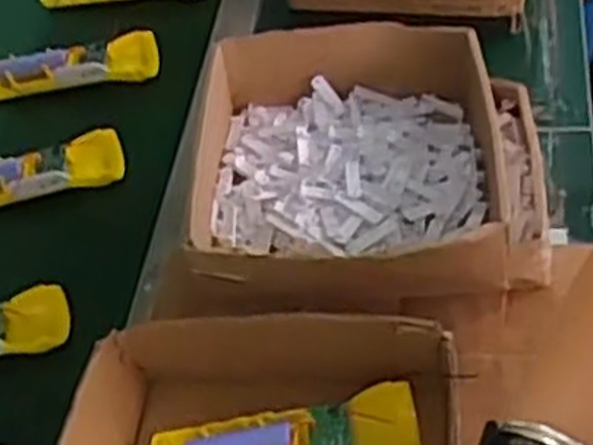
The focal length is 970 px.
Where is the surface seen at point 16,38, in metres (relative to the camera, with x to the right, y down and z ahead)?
(-0.297, -0.197, 1.069)

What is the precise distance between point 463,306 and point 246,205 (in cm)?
16.5

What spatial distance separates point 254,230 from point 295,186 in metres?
0.043

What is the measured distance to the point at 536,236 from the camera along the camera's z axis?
63.6cm

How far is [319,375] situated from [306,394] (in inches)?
1.20

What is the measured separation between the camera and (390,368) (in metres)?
0.599

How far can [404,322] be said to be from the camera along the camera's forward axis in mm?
574

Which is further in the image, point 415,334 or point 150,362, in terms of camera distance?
point 150,362

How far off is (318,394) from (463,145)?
206 millimetres

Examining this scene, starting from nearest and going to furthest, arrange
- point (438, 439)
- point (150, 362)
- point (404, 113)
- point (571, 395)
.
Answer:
point (571, 395) → point (438, 439) → point (150, 362) → point (404, 113)

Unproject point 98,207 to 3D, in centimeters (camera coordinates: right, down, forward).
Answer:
(-15.8, -1.3, 80.0)

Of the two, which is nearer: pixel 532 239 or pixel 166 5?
pixel 532 239

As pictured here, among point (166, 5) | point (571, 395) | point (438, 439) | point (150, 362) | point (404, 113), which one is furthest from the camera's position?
point (166, 5)

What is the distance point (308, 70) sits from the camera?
72.7cm

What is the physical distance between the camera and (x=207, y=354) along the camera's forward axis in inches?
24.22

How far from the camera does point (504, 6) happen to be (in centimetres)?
81.6

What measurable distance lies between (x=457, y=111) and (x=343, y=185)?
0.117 metres

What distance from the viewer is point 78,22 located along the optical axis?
102.7cm

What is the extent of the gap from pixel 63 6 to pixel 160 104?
15.3cm

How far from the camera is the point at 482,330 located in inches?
25.96

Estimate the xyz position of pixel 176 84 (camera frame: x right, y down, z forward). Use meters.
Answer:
(-0.115, -0.134, 0.951)

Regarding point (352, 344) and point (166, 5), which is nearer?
point (352, 344)

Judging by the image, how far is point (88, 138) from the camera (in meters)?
0.817
